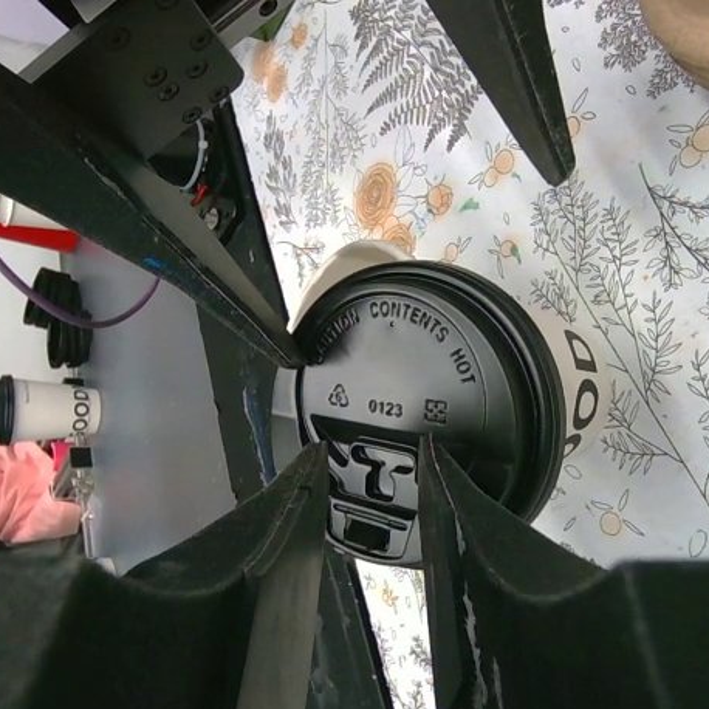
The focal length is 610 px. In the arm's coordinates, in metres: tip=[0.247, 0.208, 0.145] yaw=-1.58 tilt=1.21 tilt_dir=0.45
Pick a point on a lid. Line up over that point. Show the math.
Lid: at (420, 349)
Where the gripper would land: (637, 454)
Offset right in the picture ≈ 0.004 m
Offset up in the picture ≈ 0.028 m
Picture right, in the arm's axes = (cos(yaw), sin(yaw)) = (cos(-1.58), sin(-1.58)) = (-0.009, -1.000)
Picture up, in the arm's axes = (-sin(yaw), cos(yaw)) = (1.000, -0.009)
Move = offset right * picture right + offset up * picture up = 0.004 * (-0.009, -1.000) + 0.028 * (1.000, -0.009) = (0.028, -0.004) m
Target = tip + move = (0.247, 0.208) + (0.028, -0.004) = (0.275, 0.204) m
Distance to move = sqrt(0.028^2 + (-0.004)^2) = 0.028 m
Lined up to begin with (within 0.02 m)? 0.028 >= 0.02, so no
